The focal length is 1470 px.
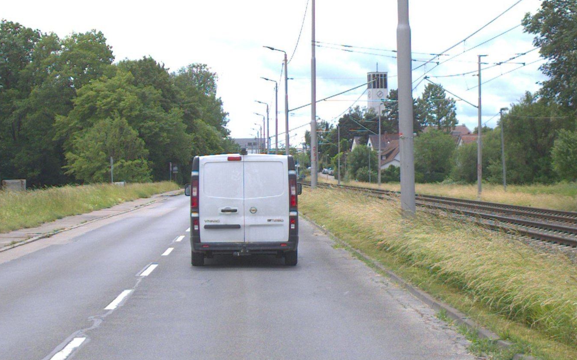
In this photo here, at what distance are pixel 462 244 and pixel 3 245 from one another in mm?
18023

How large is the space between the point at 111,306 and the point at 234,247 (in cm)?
681

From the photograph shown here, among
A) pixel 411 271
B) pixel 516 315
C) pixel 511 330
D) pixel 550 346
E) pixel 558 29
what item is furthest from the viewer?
pixel 558 29

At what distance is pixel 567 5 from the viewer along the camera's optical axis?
65266 millimetres

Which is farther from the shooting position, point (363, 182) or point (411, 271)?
point (363, 182)

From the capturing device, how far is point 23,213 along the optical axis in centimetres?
4571

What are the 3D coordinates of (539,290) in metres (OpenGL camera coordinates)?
(2.19, -0.95, -12.87)

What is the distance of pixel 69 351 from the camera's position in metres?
12.7

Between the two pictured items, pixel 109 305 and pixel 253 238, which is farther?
pixel 253 238

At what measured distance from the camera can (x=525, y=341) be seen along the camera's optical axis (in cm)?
1277

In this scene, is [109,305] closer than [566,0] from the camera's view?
Yes

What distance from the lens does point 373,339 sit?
46.4 feet

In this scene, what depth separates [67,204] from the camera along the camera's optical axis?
55.1 m

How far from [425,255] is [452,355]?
6.55 m

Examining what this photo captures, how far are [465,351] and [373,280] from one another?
331 inches

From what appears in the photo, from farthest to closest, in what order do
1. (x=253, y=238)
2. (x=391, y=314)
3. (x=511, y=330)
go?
(x=253, y=238) > (x=391, y=314) > (x=511, y=330)

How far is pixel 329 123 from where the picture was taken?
185 feet

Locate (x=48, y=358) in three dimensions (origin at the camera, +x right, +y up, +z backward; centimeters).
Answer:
(-203, -150, -1242)

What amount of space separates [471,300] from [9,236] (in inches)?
868

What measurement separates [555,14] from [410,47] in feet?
146

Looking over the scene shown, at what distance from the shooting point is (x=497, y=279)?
1465 centimetres

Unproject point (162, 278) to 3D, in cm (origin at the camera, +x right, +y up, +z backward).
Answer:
(-189, -146, -2207)

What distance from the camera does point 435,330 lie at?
14.8m
